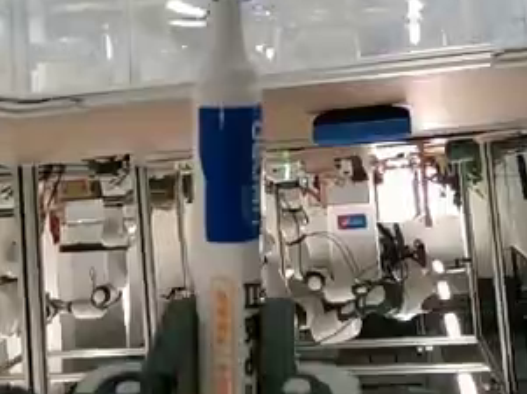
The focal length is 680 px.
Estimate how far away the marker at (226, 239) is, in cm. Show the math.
Physical span ≈ 1.4 cm
Edges: (191, 239), (258, 239)
Span in the image = 258 - 191 = 67 px
Depth = focal length × physical span / span in the image = 680 × 1.4 / 67 = 14.2 cm
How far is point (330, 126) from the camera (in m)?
0.75
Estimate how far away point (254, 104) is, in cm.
13.6
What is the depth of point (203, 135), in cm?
13.6
